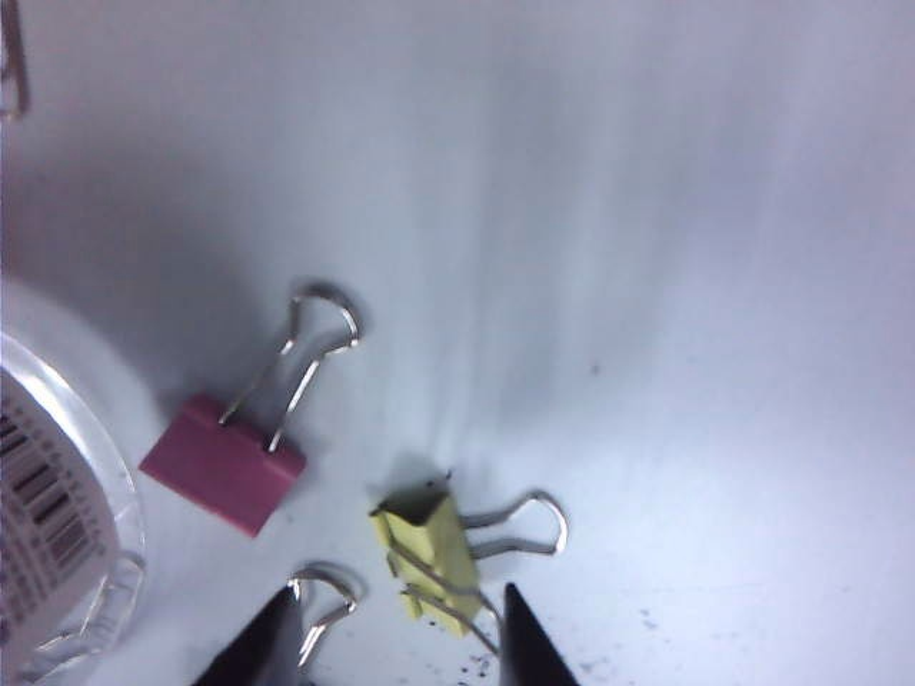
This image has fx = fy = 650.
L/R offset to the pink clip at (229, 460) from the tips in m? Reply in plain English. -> Looks like 0.038 meters to the left.
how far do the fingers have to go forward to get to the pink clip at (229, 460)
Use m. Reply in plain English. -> 0.033 meters.
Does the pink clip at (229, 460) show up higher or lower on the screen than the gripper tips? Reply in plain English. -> The pink clip at (229, 460) is higher in the camera image.
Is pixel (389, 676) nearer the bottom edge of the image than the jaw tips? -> Yes.
